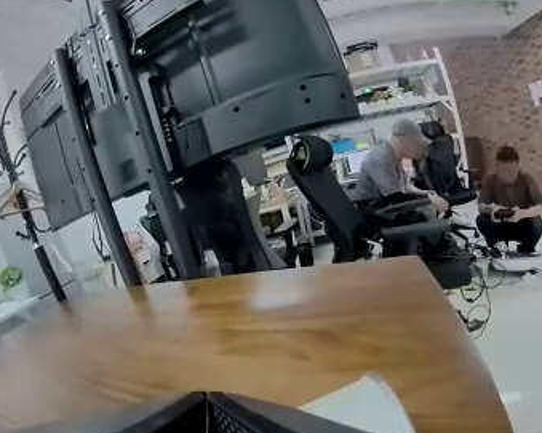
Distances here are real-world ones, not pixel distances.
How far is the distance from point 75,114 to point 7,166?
1.935 feet

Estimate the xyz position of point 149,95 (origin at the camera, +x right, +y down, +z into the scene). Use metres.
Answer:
(-0.282, -0.320, 0.550)

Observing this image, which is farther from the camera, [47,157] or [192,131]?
[47,157]

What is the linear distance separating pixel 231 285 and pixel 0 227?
159.1 centimetres

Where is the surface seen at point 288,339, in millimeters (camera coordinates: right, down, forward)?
(22, 121, 223)

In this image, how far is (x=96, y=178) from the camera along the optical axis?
1.736 feet

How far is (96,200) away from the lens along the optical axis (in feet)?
1.720

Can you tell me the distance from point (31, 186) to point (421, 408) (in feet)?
4.437

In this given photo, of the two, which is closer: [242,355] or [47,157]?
[242,355]

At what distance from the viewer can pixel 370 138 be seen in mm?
2991

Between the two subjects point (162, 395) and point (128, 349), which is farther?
point (128, 349)

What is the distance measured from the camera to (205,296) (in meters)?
0.380

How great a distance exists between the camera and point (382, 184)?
1606 millimetres

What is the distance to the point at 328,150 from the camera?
1225 millimetres

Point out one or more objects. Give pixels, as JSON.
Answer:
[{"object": "white cup", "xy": [373, 408]}]

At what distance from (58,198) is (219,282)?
0.767m

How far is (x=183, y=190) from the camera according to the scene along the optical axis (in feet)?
3.576

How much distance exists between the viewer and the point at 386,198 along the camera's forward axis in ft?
5.217
